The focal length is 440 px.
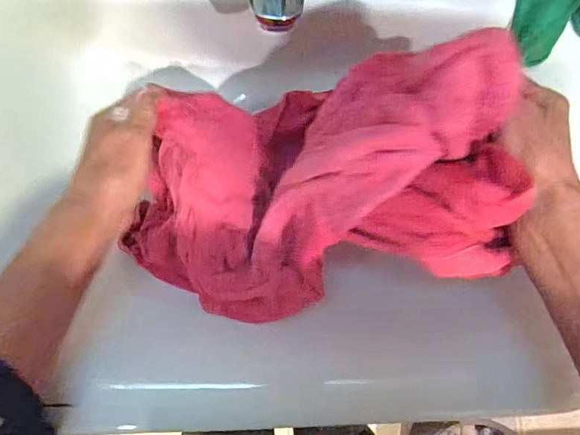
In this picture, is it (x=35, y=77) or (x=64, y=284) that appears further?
(x=35, y=77)

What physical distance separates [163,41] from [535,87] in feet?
0.998

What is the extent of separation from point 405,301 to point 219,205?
19.7 centimetres

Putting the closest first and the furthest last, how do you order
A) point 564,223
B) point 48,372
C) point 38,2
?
1. point 564,223
2. point 48,372
3. point 38,2

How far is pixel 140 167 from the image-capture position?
0.301 metres

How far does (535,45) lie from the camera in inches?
12.95

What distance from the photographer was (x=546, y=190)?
24.6 centimetres

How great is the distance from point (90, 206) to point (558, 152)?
11.13 inches

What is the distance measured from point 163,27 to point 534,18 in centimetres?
29.5

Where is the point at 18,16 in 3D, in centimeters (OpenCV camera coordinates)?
(-19.1, -14.2, 32.5)

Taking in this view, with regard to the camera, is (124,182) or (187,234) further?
(187,234)

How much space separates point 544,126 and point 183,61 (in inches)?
12.41

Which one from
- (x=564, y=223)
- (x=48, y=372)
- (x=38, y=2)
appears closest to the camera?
(x=564, y=223)

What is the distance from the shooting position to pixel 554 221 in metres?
0.246

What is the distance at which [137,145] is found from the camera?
0.300 m

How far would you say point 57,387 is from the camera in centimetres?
28.8

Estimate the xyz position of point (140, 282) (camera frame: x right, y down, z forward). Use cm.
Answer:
(-13.3, 5.8, 40.4)

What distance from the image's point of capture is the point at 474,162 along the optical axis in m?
0.259

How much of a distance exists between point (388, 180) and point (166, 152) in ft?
0.567

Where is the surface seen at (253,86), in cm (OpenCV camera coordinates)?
(-3.6, -13.1, 44.7)

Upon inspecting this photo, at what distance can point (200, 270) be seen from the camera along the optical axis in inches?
13.19

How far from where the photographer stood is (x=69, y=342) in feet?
0.969
